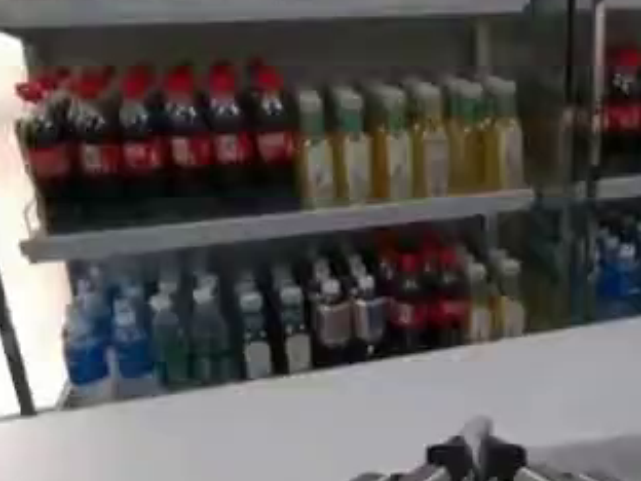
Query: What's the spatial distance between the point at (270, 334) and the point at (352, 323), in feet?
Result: The distance is about 0.5 feet.
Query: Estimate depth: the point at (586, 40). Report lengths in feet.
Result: Estimated at 3.6 feet.
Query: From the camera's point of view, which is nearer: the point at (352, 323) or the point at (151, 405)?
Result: It looks like the point at (151, 405) is nearer.
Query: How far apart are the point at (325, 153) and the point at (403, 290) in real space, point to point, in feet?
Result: About 1.0 feet apart.
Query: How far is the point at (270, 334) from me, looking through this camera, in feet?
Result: It's roughly 4.3 feet from the lens.
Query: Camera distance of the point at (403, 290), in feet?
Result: Around 4.2 feet.
